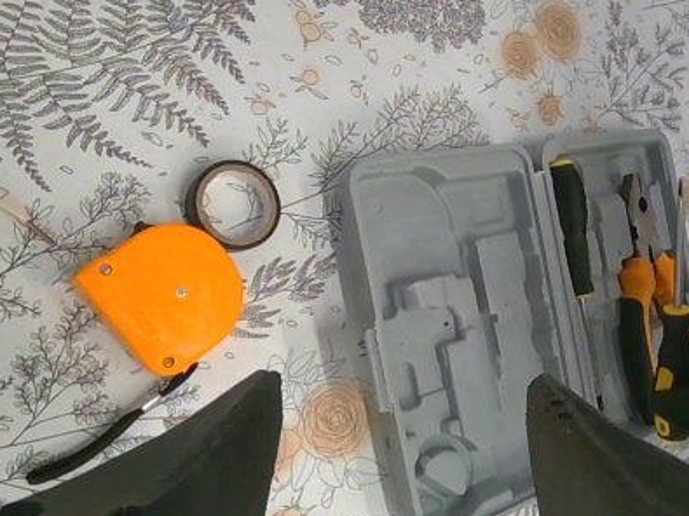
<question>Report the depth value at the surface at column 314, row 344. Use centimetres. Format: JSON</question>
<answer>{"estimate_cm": 34.4}</answer>
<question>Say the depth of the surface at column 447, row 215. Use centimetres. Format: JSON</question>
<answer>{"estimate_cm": 38.0}</answer>
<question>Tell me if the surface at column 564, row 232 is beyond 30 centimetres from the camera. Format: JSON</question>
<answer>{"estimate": true}</answer>
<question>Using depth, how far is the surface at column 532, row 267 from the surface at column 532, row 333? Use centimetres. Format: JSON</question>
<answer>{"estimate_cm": 3.9}</answer>
